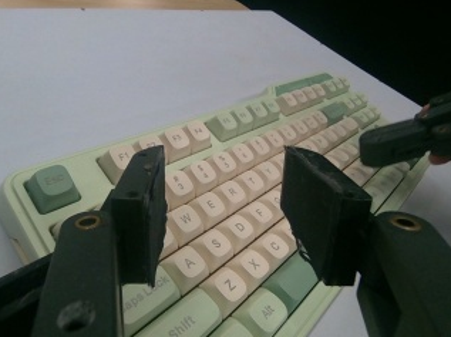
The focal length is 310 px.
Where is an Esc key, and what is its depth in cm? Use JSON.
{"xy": [51, 188], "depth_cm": 13.8}
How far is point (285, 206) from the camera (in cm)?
10.6
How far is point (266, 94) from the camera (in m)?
0.286
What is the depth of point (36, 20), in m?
0.310
